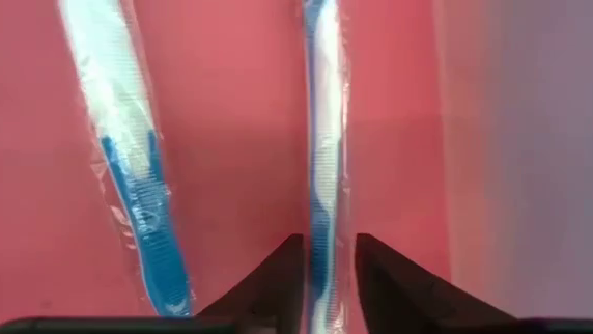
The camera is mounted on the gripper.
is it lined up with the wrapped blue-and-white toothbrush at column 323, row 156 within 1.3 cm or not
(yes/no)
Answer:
No.
